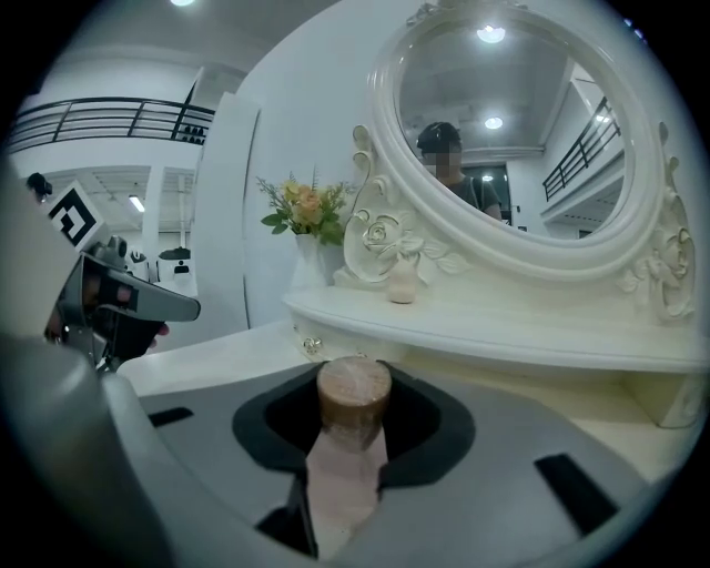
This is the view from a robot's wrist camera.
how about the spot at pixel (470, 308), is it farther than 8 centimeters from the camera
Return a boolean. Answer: True
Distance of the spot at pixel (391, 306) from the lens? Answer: ~20.5 centimeters.
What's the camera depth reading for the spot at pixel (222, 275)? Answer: ~70.8 centimeters.
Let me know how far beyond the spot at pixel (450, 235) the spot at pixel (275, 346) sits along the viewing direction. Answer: ~6.8 centimeters.
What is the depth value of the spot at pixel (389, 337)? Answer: ~14.0 centimeters.
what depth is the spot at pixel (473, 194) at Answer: ~19.1 centimeters.
